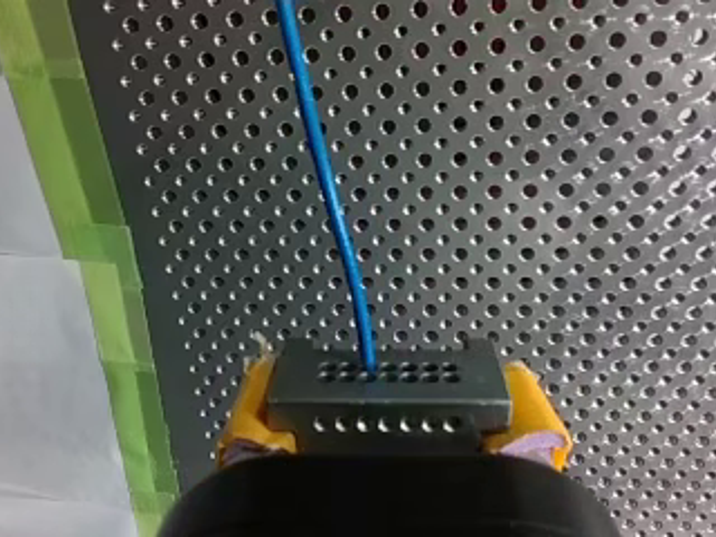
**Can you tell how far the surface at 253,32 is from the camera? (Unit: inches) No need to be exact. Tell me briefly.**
Somewhere near 15 in.

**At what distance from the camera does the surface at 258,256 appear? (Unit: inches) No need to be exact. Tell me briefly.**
It's roughly 17 in from the lens.

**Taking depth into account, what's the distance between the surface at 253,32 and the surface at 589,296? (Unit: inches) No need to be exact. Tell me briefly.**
My estimate is 10 in.

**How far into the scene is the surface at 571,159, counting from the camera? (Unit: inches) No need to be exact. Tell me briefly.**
15 in from the camera.

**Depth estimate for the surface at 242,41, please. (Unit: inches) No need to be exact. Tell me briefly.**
Somewhere near 15 in.

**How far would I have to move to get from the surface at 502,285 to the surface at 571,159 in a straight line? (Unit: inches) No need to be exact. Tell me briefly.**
~3 in

